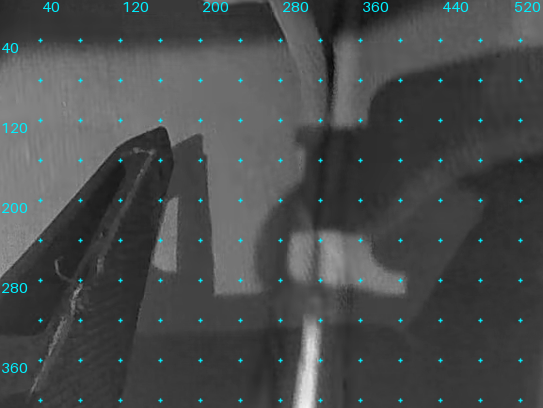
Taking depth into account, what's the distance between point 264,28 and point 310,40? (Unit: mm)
12 millimetres.
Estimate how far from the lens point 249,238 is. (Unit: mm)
131 millimetres.
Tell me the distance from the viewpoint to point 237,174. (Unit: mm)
133 millimetres.
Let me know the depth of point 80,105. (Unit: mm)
134 millimetres.
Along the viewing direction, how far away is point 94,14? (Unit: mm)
135 millimetres.
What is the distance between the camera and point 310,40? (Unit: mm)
126 millimetres.
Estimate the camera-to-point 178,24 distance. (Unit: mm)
133 millimetres.
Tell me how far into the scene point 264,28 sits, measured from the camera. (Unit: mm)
132 millimetres.
